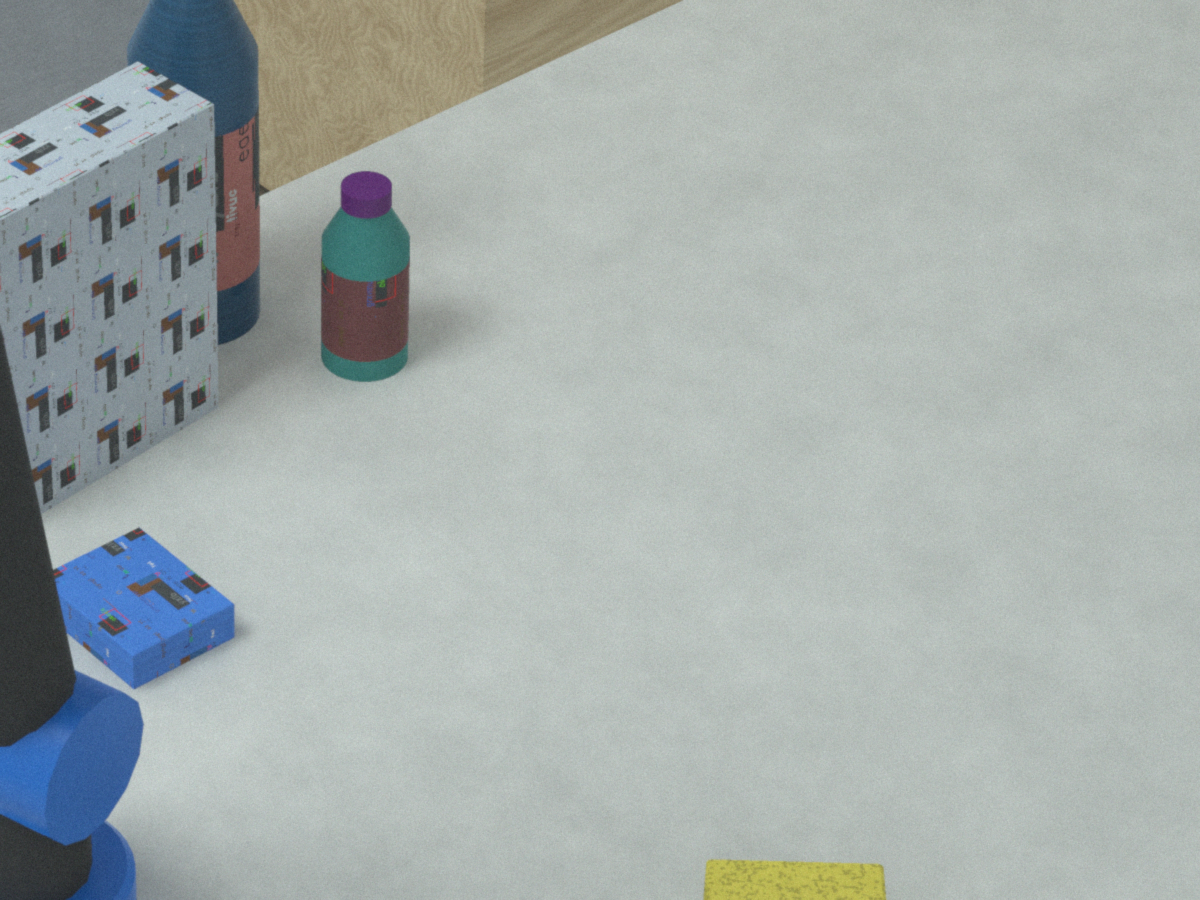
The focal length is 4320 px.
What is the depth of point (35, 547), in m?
2.01
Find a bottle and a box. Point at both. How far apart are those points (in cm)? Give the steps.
Bottle: pixel (365, 283), depth ≈ 252.3 cm
Box: pixel (141, 608), depth ≈ 235.6 cm
Gap across the image ≈ 21.6 cm
Depth gap = 252.3 - 235.6 = 16.7 cm
Straight-line distance = √(gap across the image² + depth gap²) = √(21.6² + 16.7²) = 27.3 cm
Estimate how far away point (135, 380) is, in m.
2.47
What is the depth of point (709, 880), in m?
2.19
